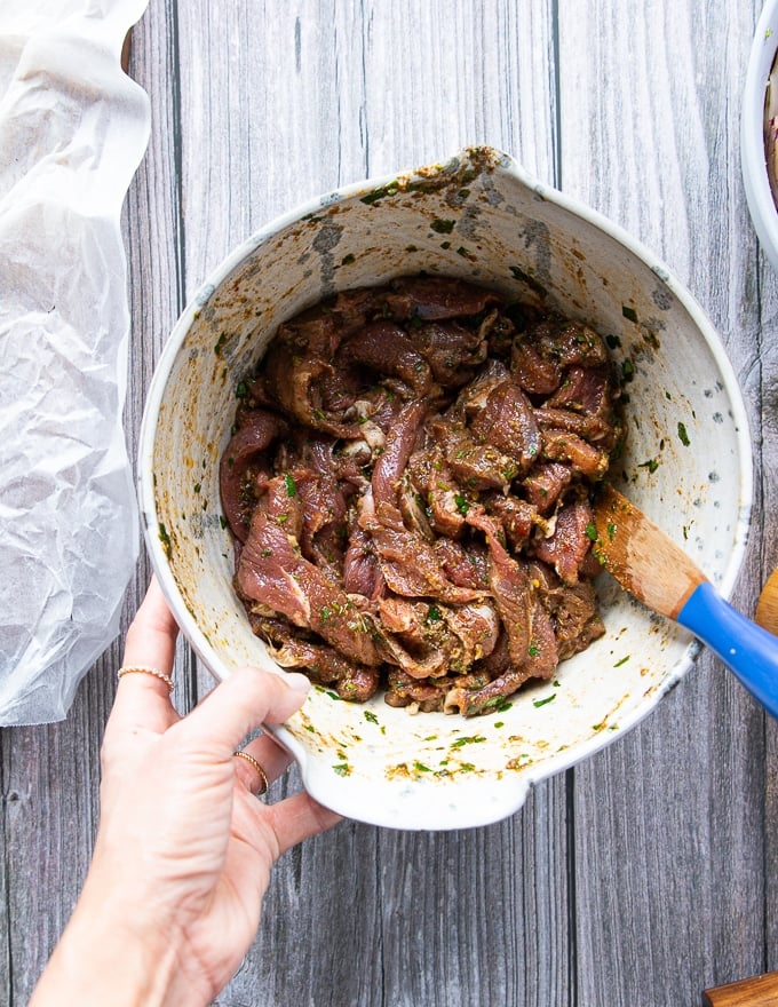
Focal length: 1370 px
<question>So how far is the white ceramic bowl at (x=657, y=468) from the wooden spoon head at (x=642, y=555)? (Unit: cm)</question>
<answer>4.3</answer>
<question>Could you work out the distance between the surface at (x=431, y=853) and the surface at (x=507, y=303)? (Unit: cm)</question>
<answer>24.8</answer>
<question>Let me know the depth of the wooden spoon head at (x=642, y=555). (Unit: cm)</question>
<answer>53.0</answer>
<question>Camera distance of the white ceramic bowl at (x=657, y=468)? (Unit: cm)</question>
<answer>55.4</answer>
<question>What's the distance to the surface at (x=431, y=853) from the camera position? (Unit: cm)</question>
<answer>62.1</answer>
<question>distance camera the surface at (x=603, y=110)
(Unit: cm)</question>
<answer>60.7</answer>
<question>Distance of the surface at (x=507, y=303) from the lens? (Unit: cm)</question>
<answer>58.0</answer>
